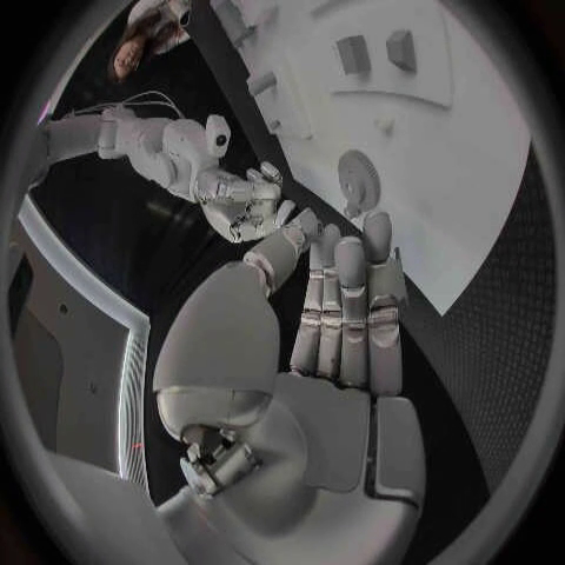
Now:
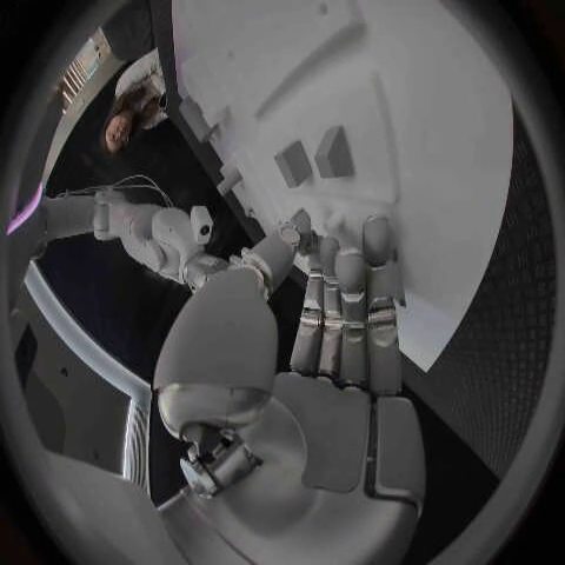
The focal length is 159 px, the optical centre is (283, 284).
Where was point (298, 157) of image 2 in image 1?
[359, 48]
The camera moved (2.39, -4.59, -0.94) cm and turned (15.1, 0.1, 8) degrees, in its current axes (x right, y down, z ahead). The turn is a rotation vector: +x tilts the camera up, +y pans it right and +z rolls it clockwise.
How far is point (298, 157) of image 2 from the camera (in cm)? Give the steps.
Same point in image 1: (359, 48)
Lens distortion: too large to triangulate
Depth by eye ≈ 9.4 cm
